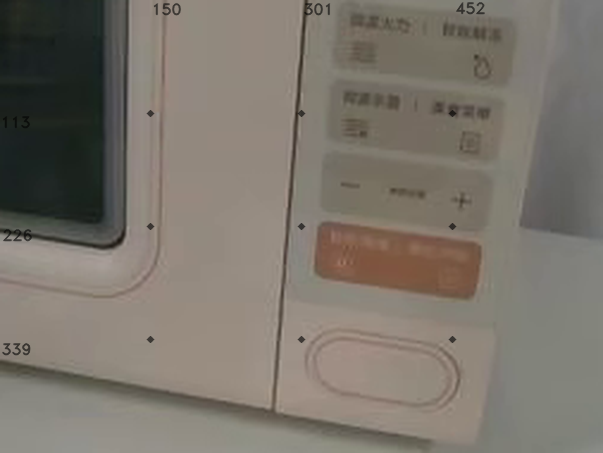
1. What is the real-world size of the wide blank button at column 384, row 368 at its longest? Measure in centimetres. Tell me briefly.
5.9 centimetres, roughly.
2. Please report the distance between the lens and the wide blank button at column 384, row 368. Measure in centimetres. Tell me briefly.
It's about 35.7 centimetres away.
